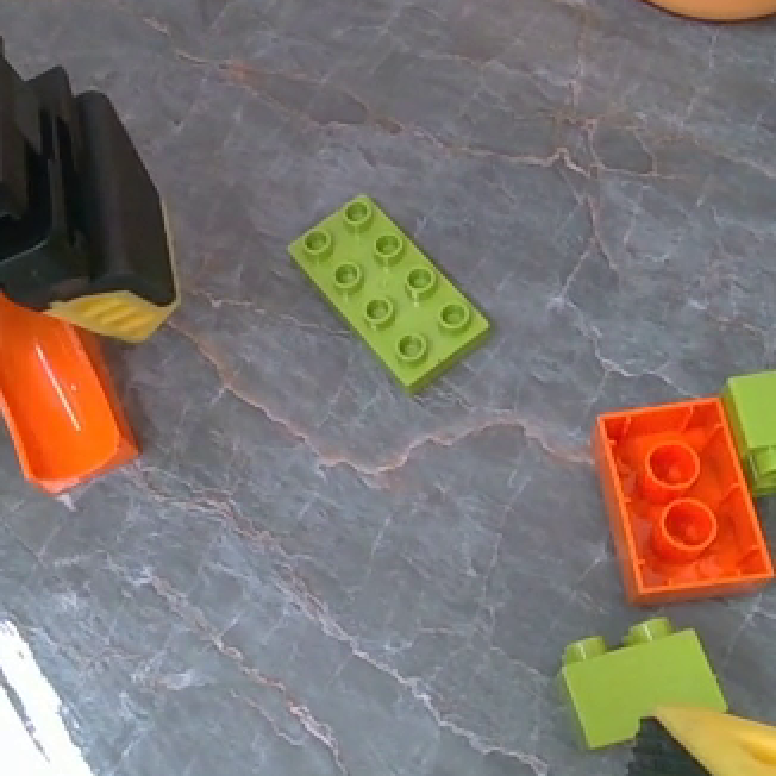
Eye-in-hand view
### Using pixel coordinates with the origin at the top-left corner, does the flat green lego at (391, 291) have a smaller x value than the small green lego at (643, 684)?
yes

### Suppose the picture is drawn on a screen starting at its bottom row. Which shows up first, the flat green lego at (391, 291) or the small green lego at (643, 684)?
the small green lego

### Is it false that the small green lego at (643, 684) sits left of the photo's centre?
yes

